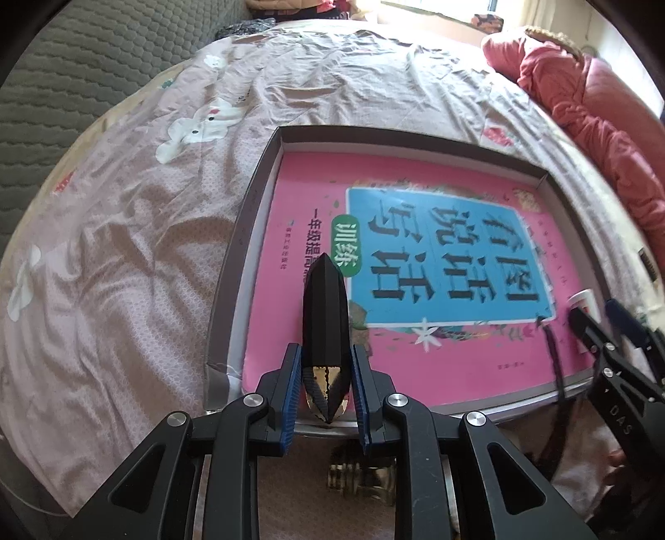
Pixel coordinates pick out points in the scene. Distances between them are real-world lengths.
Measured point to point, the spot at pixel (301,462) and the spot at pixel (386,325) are 92mm apart.
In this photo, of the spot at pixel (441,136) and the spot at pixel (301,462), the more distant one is the spot at pixel (441,136).
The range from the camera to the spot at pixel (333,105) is 282mm.
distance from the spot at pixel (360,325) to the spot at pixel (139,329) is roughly 145mm
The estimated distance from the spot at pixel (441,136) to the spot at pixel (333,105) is 164mm.
